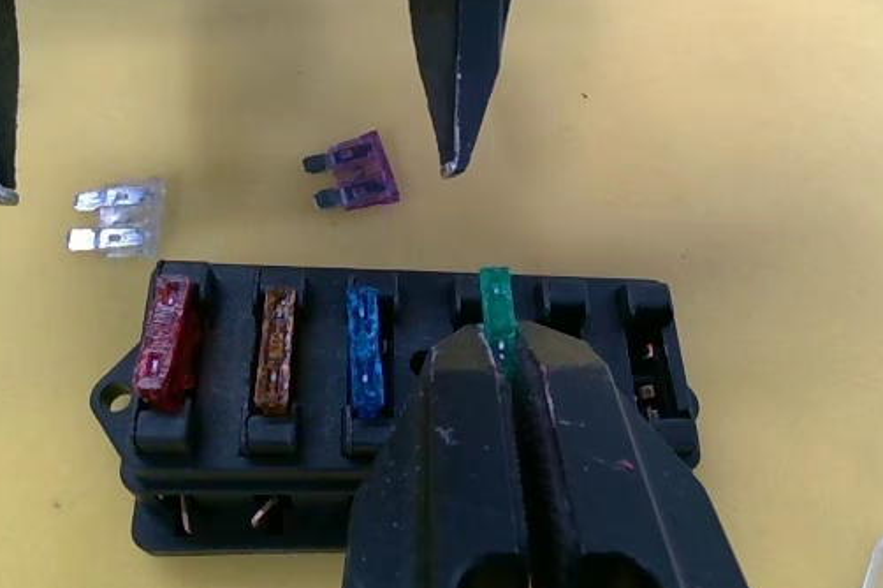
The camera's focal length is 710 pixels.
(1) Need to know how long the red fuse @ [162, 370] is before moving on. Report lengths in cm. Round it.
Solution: 2cm.
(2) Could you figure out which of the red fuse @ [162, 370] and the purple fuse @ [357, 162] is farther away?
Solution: The purple fuse.
